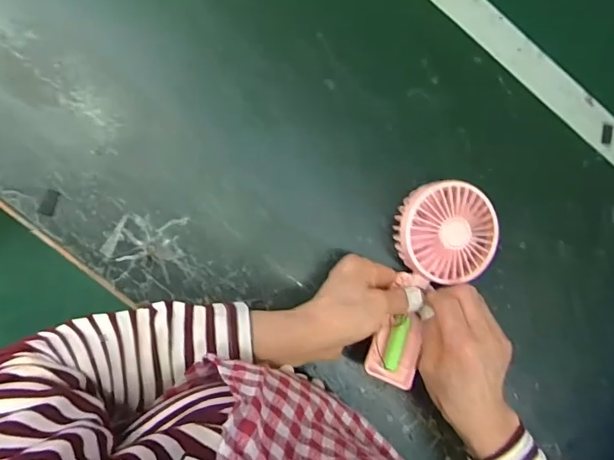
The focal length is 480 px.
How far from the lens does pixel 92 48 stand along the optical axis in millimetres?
433

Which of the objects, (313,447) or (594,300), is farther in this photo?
(594,300)

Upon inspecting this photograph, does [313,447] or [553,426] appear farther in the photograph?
[553,426]

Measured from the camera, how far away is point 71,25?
43.0cm

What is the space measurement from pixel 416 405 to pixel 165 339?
247 mm

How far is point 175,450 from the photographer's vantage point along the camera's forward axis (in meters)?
0.256

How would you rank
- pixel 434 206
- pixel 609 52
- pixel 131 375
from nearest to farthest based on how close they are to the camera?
pixel 131 375
pixel 434 206
pixel 609 52

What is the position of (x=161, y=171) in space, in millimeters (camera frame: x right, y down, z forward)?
(-131, -53, 436)

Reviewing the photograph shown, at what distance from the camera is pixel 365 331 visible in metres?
0.376

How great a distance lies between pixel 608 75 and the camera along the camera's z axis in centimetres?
76.3

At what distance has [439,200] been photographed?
0.419 metres

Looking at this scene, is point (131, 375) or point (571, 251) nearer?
point (131, 375)

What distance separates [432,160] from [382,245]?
0.099 metres

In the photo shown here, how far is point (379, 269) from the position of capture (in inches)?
16.35

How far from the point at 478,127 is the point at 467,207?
96 millimetres

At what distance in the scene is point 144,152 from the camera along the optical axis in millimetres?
433

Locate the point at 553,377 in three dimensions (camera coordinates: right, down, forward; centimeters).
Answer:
(24.7, 14.8, 48.5)

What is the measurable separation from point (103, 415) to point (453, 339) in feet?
0.845

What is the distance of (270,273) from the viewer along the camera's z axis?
44.5 centimetres

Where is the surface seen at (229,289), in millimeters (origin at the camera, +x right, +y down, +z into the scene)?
(-70, 54, 437)

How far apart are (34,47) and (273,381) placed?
1.140 ft

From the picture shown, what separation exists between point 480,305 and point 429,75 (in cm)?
22.9

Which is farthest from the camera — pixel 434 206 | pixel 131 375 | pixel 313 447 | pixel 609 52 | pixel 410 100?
pixel 609 52
